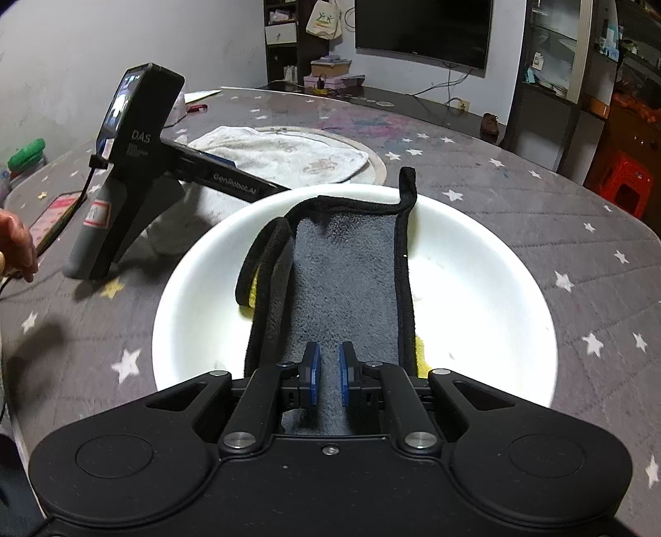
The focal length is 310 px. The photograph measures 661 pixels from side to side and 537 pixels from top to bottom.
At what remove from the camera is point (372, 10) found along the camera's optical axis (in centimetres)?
165.6

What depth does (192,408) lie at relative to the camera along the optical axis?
6.2 centimetres

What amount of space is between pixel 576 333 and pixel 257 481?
0.25 m

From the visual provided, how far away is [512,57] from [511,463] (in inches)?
89.92

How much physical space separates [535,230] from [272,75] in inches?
106.31

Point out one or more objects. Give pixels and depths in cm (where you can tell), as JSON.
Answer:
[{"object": "grey cloth", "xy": [343, 288]}, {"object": "white bowl", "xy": [475, 264], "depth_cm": 19.9}, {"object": "starred tablecloth", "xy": [578, 215], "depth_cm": 30.3}]

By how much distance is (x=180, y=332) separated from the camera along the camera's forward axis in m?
0.15

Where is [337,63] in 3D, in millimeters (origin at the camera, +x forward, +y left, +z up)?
(1990, -54, 1623)

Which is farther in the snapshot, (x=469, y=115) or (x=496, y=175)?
(x=469, y=115)

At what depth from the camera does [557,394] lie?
0.15m

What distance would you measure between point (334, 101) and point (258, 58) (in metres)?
2.17

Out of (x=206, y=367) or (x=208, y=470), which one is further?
(x=206, y=367)

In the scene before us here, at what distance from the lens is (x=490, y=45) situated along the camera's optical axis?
141.8 cm

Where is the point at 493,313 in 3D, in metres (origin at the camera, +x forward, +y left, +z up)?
(0.177, -0.104, -0.025)

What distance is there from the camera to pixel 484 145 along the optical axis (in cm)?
43.2

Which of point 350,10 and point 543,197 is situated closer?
point 543,197

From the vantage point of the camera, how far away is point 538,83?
1.18 m

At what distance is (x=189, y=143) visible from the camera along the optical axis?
427 millimetres
